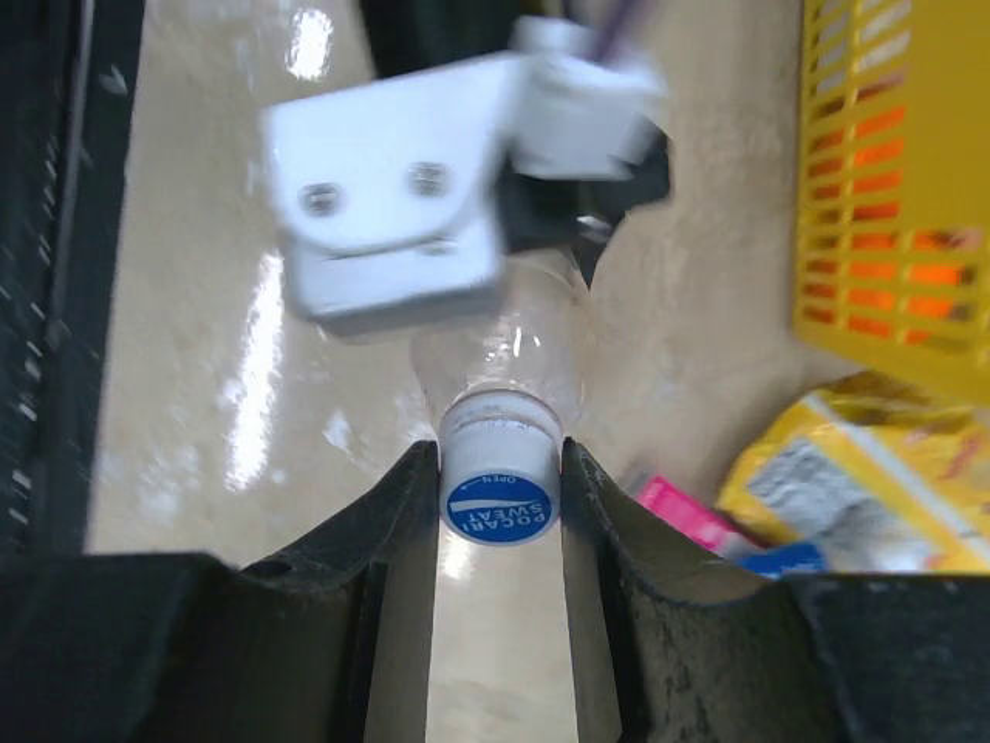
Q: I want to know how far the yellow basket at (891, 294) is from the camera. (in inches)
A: 11.8 in or so.
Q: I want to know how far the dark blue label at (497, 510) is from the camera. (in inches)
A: 5.1 in or so.
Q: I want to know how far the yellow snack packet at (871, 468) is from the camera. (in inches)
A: 15.2 in or so.
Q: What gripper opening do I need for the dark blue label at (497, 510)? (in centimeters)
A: About 1.7 cm.
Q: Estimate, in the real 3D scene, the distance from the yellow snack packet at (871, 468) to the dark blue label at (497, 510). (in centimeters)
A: My estimate is 35.0 cm.
